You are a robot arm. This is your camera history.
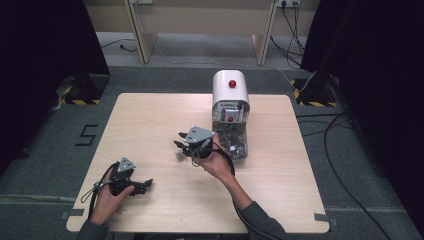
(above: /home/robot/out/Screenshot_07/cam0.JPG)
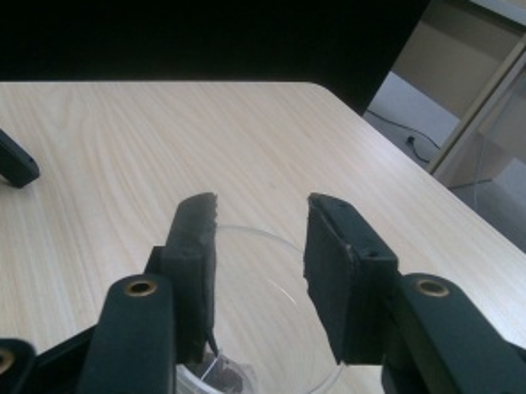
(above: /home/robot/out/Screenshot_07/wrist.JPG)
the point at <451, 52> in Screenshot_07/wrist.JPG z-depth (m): 1.510
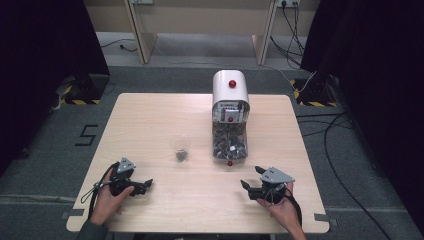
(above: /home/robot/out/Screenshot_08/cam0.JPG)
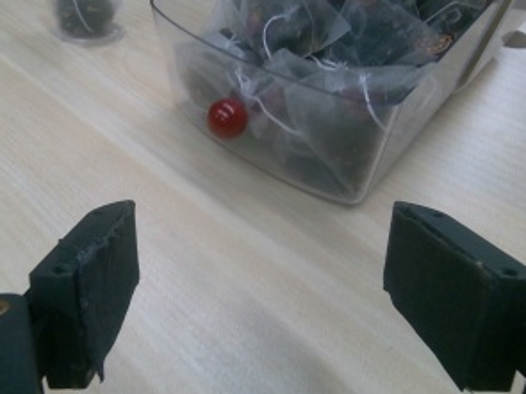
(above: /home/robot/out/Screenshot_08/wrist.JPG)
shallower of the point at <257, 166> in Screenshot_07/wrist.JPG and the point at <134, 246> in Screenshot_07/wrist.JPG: point at <134, 246> in Screenshot_07/wrist.JPG
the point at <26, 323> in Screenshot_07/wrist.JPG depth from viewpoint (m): 0.191
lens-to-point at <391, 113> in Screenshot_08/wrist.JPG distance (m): 0.135
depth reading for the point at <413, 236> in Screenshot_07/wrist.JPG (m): 0.350
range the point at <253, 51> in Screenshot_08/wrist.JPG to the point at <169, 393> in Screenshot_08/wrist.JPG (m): 0.149
